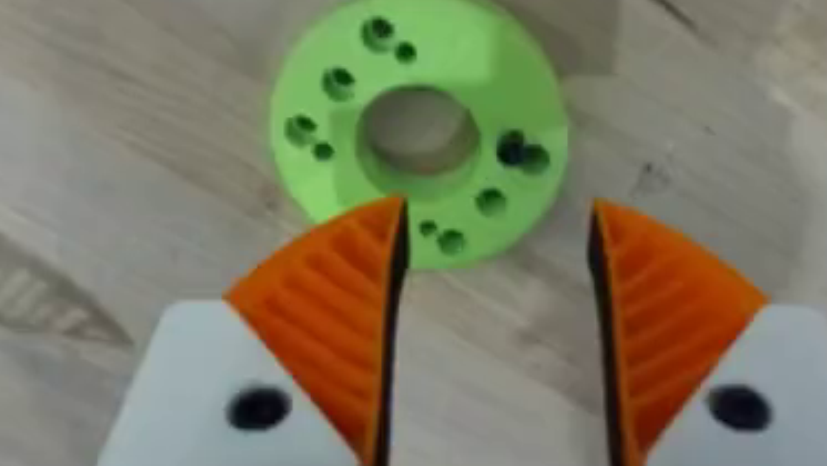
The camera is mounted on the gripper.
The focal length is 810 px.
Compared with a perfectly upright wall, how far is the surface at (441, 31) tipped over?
~86 degrees

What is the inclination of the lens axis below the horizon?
~58 degrees

